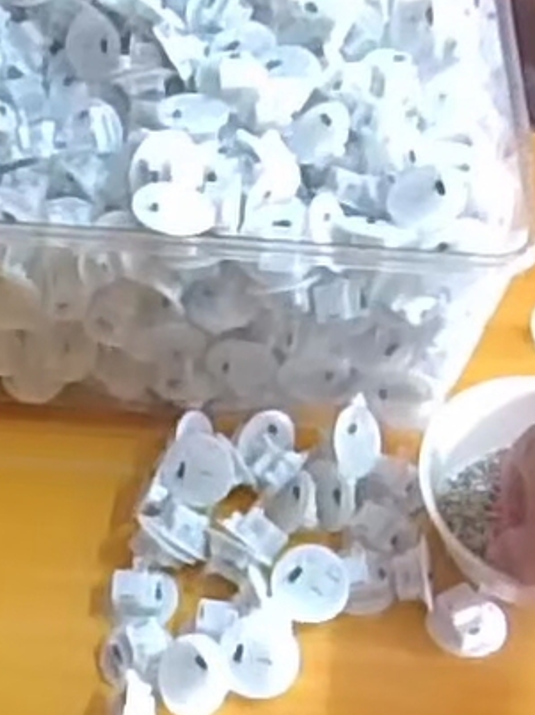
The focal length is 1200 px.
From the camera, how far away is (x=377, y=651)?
517 millimetres

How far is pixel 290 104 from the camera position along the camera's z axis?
1.844ft

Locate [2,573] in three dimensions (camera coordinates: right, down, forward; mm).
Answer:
(-122, 99, 539)

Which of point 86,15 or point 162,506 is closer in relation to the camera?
point 162,506

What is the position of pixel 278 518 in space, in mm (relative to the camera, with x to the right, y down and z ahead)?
(4, 72, 537)

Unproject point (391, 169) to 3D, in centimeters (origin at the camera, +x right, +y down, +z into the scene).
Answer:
(5.6, -8.5, 55.8)

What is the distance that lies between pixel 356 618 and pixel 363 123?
0.743ft

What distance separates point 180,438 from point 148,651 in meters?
0.104

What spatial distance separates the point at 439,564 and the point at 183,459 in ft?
0.406

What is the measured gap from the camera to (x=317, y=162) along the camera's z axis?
1.828 feet

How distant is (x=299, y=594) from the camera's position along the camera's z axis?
517 mm

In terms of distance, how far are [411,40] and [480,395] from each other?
182mm

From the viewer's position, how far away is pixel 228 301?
20.75 inches

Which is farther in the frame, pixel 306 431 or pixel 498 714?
pixel 306 431

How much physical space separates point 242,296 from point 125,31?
0.153m

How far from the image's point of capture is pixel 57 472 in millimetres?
577

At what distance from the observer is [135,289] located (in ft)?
1.730

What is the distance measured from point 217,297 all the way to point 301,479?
0.304 feet

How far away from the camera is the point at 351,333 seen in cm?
52.7

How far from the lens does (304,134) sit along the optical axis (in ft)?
1.824
